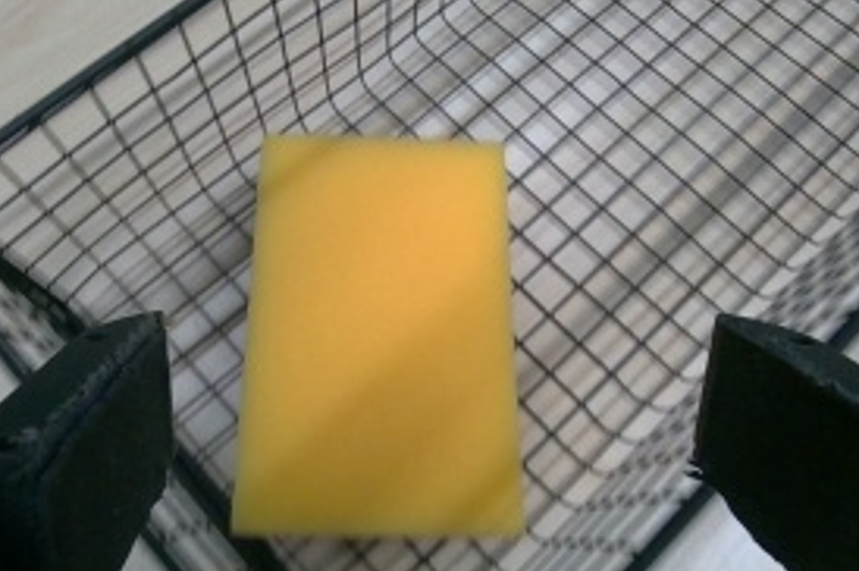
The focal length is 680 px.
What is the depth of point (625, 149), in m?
0.23
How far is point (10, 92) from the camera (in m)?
0.23
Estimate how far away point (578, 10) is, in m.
0.24
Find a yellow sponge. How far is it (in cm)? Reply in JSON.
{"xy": [377, 425], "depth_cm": 15.9}
